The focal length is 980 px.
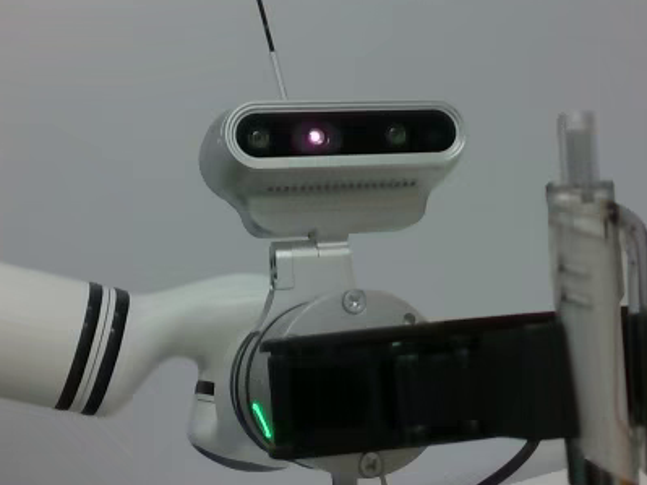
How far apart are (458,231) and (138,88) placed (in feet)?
0.917

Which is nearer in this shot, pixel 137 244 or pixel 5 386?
pixel 5 386

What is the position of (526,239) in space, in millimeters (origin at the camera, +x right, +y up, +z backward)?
(166, 3, -799)

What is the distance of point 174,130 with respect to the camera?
0.776 metres

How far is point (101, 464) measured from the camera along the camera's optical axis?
31.66 inches

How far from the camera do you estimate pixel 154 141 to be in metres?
0.776

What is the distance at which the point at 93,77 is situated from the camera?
0.768m

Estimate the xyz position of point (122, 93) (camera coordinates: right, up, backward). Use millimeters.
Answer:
(-158, 117, -771)

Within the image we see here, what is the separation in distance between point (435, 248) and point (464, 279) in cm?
3.5

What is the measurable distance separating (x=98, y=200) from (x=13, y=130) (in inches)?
3.27

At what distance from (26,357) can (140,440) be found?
17.58 inches

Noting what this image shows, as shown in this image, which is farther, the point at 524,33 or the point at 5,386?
the point at 524,33

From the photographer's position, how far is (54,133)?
0.770 meters

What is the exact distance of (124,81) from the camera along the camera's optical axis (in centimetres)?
77.0

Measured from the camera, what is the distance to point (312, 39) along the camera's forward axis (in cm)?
77.6

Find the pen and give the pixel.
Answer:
[600, 351]

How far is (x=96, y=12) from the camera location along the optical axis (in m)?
0.763
